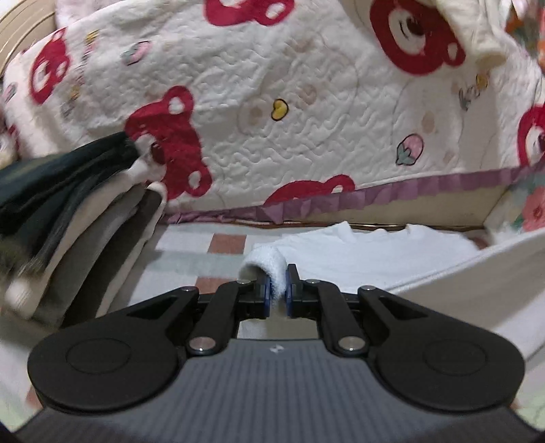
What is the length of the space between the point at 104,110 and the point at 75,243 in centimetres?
36.8

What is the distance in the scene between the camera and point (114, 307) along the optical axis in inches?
12.62

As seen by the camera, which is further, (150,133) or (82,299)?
(150,133)

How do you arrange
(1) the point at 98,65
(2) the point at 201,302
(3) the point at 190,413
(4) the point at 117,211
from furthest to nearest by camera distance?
(1) the point at 98,65
(4) the point at 117,211
(2) the point at 201,302
(3) the point at 190,413

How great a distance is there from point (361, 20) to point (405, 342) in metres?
0.548

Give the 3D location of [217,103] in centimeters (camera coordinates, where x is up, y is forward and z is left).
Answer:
(21.0, 44.6, 11.0)

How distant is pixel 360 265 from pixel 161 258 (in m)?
0.359

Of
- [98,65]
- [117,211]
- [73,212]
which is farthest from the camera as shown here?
[98,65]

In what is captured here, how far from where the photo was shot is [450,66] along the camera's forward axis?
0.393 metres

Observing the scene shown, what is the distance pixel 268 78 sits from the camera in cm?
43.0

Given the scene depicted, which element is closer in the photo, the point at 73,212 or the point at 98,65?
the point at 73,212

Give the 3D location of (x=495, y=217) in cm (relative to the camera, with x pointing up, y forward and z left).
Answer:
(-1.1, 53.5, -63.1)

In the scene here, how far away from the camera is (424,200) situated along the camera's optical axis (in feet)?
1.716

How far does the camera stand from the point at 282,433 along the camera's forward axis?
34 mm

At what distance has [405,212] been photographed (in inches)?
21.36

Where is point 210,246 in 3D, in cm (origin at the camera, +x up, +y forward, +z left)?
(-6.3, 47.9, 12.4)

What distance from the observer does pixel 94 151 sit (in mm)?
263

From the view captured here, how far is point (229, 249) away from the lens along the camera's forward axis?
475mm

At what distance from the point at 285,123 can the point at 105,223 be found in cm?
35.9

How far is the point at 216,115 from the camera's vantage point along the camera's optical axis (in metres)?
0.456

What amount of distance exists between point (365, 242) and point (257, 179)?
0.254m

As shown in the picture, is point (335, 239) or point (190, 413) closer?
point (190, 413)

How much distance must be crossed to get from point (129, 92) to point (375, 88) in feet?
1.659
